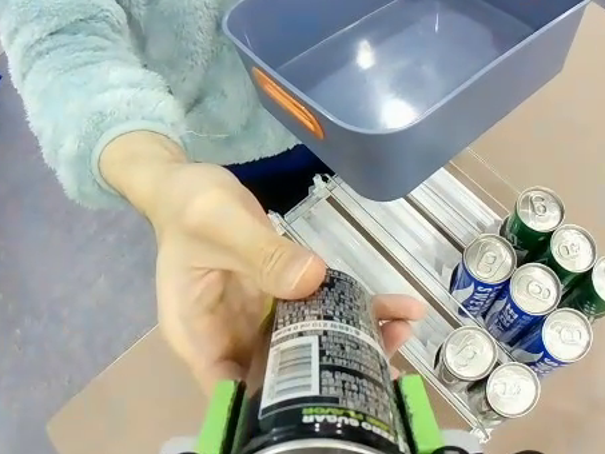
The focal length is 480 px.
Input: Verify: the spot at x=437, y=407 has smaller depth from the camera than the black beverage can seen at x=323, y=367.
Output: no
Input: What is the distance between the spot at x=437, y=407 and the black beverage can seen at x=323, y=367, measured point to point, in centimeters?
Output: 45.0
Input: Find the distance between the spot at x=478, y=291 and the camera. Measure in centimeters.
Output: 45.0
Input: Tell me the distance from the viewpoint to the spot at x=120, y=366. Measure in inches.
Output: 23.6
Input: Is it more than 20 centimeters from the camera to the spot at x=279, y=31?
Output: yes
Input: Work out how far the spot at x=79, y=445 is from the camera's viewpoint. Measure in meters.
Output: 0.562
